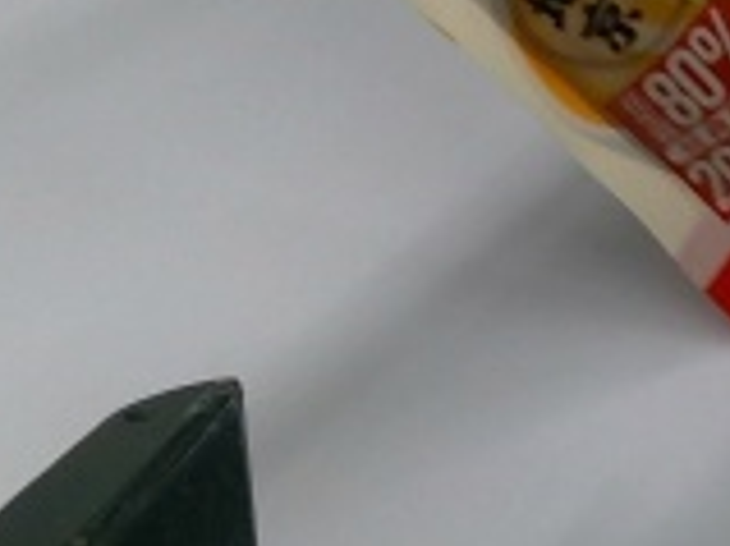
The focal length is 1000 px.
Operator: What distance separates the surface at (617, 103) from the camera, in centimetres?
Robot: 13.7 centimetres
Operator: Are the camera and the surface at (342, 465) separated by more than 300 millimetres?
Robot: no
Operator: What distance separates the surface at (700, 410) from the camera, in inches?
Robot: 5.9 inches
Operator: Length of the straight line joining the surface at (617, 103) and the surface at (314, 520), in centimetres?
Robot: 7.7 centimetres
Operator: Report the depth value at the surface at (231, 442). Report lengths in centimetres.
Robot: 9.2 centimetres
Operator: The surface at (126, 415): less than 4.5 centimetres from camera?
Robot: no
